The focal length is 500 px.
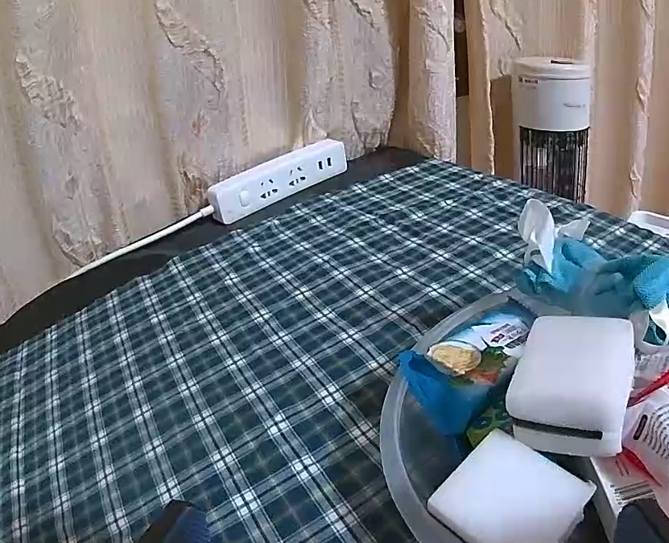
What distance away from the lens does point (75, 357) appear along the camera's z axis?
40.7 centimetres

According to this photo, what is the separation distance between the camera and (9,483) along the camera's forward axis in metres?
0.286

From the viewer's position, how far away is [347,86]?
0.631 meters

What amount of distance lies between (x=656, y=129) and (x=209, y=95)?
89.5cm

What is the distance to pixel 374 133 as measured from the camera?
68.5 cm

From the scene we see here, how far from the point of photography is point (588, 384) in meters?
0.164

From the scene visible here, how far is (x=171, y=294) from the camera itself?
0.461 meters

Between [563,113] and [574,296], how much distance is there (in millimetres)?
497

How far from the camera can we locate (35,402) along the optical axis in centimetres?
36.2

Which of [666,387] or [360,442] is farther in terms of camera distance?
[360,442]

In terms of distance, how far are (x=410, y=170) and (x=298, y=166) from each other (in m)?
0.141

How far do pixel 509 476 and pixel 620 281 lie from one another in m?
0.115

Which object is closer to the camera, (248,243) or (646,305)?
(646,305)

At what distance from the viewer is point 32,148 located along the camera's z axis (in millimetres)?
451

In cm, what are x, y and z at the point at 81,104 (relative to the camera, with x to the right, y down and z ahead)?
(-27.6, -18.9, 46.7)

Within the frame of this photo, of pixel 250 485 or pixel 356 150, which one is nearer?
pixel 250 485

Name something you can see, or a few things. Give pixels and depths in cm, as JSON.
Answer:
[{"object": "checked tablecloth", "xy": [170, 372], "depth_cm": 35.6}, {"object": "white sponge block", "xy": [511, 507], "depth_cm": 15.7}, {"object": "power strip", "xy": [278, 182], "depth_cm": 60.5}]

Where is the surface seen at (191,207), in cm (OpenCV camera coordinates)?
(-17.9, -8.3, 59.8)
